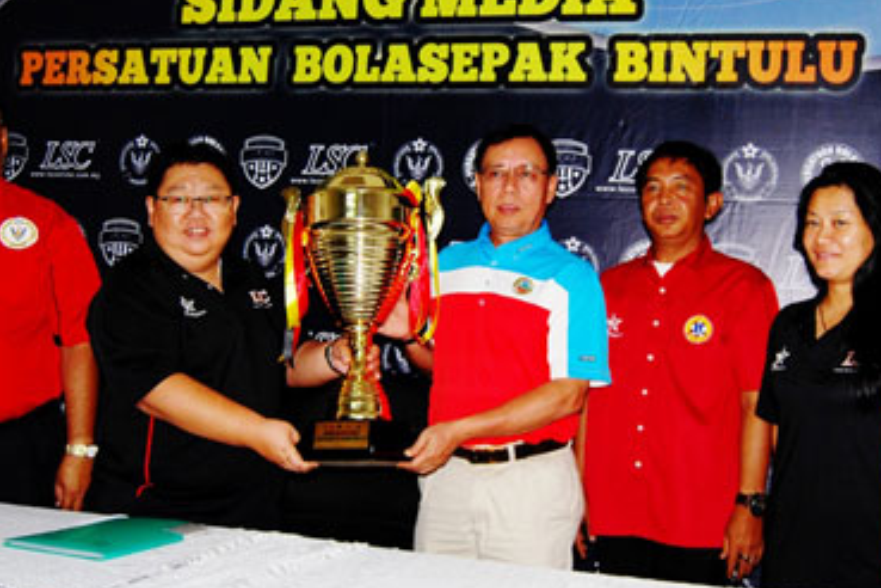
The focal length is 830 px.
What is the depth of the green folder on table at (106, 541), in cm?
138.6
